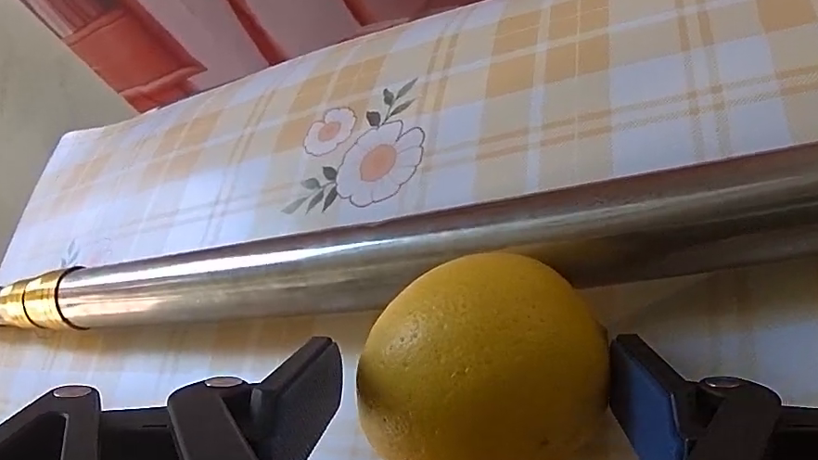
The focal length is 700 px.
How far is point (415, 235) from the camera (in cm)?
19.6
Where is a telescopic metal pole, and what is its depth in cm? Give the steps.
Pixel: (598, 244)
Opposite edges: (607, 180), (625, 281)
Size in the image = √((625 − 607)² + (281 − 180)²) = 103 px
True size ≈ 2.7 cm
Depth = focal length × true size ÷ size in the image = 700 × 2.7 ÷ 103 = 18.3 cm
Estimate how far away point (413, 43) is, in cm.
31.1
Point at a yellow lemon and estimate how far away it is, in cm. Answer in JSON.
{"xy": [482, 369], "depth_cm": 12.5}
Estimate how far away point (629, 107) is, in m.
0.224
